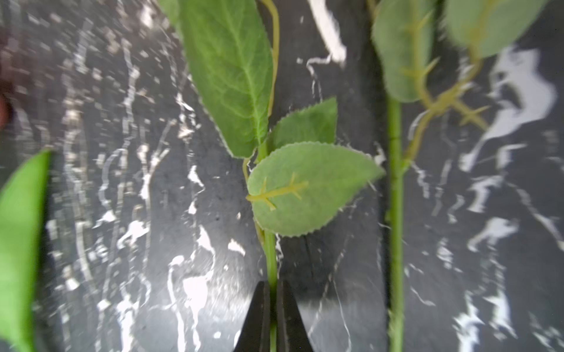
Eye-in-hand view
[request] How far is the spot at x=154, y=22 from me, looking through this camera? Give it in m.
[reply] 0.108 meters, roughly.
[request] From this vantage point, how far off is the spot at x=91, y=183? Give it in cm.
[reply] About 11.8 centimeters from the camera.
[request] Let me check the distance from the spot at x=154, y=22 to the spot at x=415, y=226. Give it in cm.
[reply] approx 17.2 centimeters
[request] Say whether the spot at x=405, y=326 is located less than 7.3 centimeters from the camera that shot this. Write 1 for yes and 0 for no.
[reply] 0
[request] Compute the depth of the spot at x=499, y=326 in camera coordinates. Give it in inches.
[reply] Depth: 3.9 inches.
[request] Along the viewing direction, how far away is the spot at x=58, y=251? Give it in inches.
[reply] About 4.9 inches.
